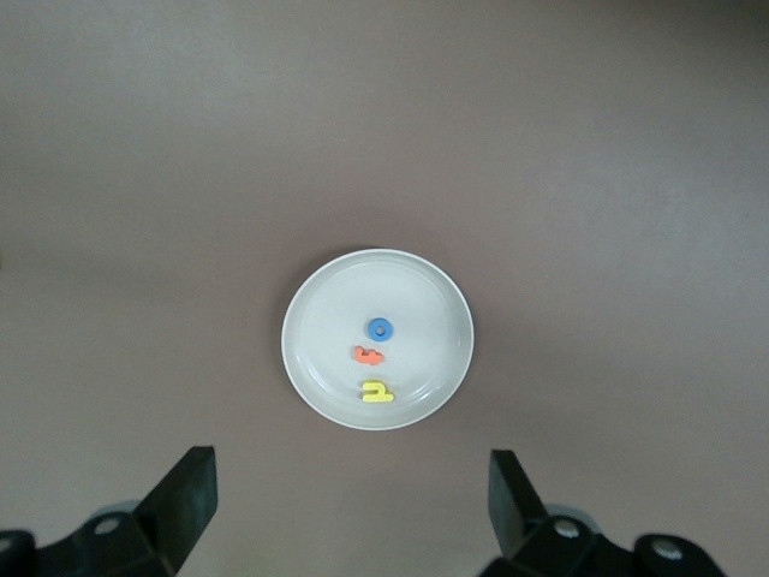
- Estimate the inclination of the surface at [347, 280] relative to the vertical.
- ~79°
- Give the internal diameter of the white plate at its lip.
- ~188 mm
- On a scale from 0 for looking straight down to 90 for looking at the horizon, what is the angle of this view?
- ~14°
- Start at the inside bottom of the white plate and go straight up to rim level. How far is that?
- ~18 mm
